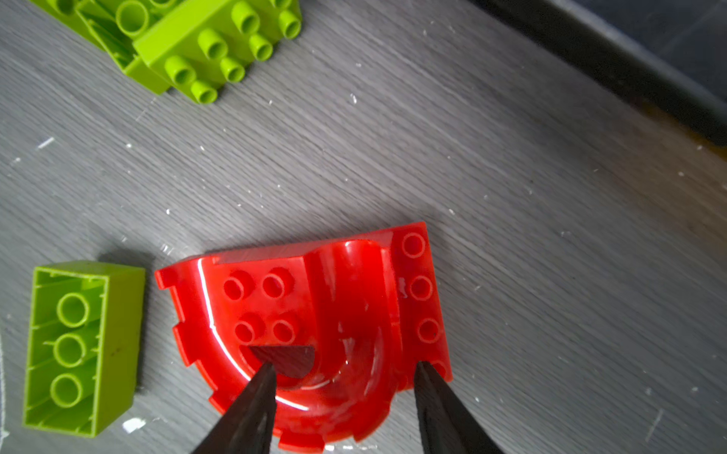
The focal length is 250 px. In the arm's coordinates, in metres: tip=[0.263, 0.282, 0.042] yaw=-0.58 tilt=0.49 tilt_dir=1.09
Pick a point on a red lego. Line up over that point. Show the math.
Red lego: at (344, 297)
Spot straight below the gripper: (354, 367)
Offset right in the picture ≈ -0.004 m
Offset up in the picture ≈ 0.027 m
Picture right, in the arm's axes = (cos(yaw), sin(yaw)) = (cos(-0.58), sin(-0.58)) = (0.836, -0.548)
Picture up, in the arm's axes = (-sin(yaw), cos(yaw)) = (0.548, 0.836)
Move = offset right · picture right + offset up · picture up = -0.004 · (0.836, -0.548) + 0.027 · (0.548, 0.836) = (0.011, 0.025) m
Goal = tip + move = (0.263, 0.282) + (0.011, 0.025) = (0.274, 0.307) m
Length of the move = √(0.011² + 0.025²) = 0.027 m
Lined up to begin with (within 0.02 m)? 0.027 ≥ 0.02, so no
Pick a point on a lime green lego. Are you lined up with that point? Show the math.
Lime green lego: at (87, 301)
Spot straight below the gripper: (354, 367)
Offset right in the picture ≈ -0.114 m
Offset up in the picture ≈ 0.021 m
Picture right, in the arm's axes = (cos(yaw), sin(yaw)) = (cos(-0.58), sin(-0.58)) = (0.836, -0.548)
Picture up, in the arm's axes = (-sin(yaw), cos(yaw)) = (0.548, 0.836)
Move = offset right · picture right + offset up · picture up = -0.114 · (0.836, -0.548) + 0.021 · (0.548, 0.836) = (-0.084, 0.080) m
Goal = tip + move = (0.263, 0.282) + (-0.084, 0.080) = (0.179, 0.362) m
Length of the move = √((-0.084)² + 0.080²) = 0.116 m
Lined up (within 0.02 m)? 0.116 ≥ 0.02, so no
